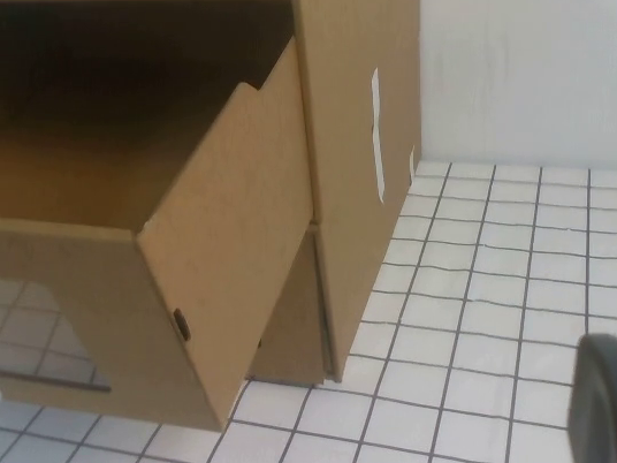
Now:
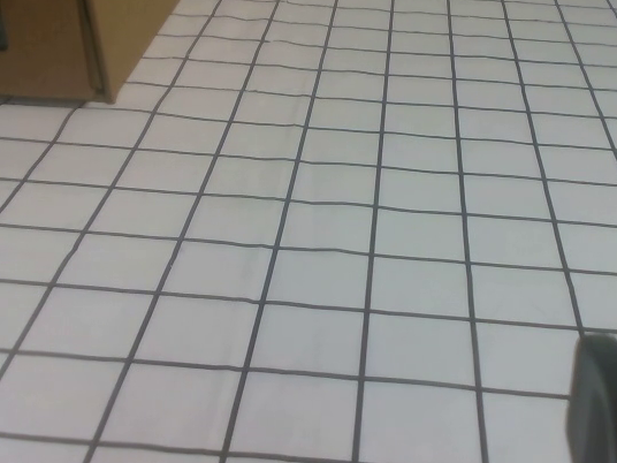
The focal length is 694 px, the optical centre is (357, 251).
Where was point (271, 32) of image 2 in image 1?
[472, 288]
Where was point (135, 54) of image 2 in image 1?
[356, 325]
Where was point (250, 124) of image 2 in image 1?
[458, 414]
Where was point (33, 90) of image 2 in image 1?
[278, 374]
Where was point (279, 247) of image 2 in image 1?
out of view
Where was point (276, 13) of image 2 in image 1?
[476, 261]
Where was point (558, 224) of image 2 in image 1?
out of view
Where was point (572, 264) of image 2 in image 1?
out of view
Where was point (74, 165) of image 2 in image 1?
[312, 462]
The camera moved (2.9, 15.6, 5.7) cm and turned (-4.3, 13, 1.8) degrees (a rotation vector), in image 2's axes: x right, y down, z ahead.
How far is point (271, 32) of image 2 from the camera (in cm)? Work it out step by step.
In image 1: (472, 288)
Lens distortion: small
With the camera's turn undone = (472, 288) rotated by (4.3, -13, -1.8) degrees = (314, 234)
Disparity in y = 234 - 32 = 202 px
Pixels from centre = 234 - 251 = -17 px
Depth = (focal length * move down - pixels from centre * move ahead) / disparity = (694 * 15.6 - (-17) * 5.7) / 202 = (10826.4 - (-96.9)) / 202 = 10923.3 / 202 = 54.1 cm
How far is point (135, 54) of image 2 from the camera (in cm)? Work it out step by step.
In image 1: (356, 325)
Lens distortion: small
With the camera's turn undone = (356, 325) rotated by (4.3, -13, -1.8) degrees = (198, 276)
Disparity in y = 276 - 54 = 222 px
Pixels from centre = 276 - 251 = 25 px
Depth = (focal length * move down - pixels from centre * move ahead) / disparity = (694 * 15.6 - 25 * 5.7) / 222 = (10826.4 - 142.5) / 222 = 10683.9 / 222 = 48.1 cm
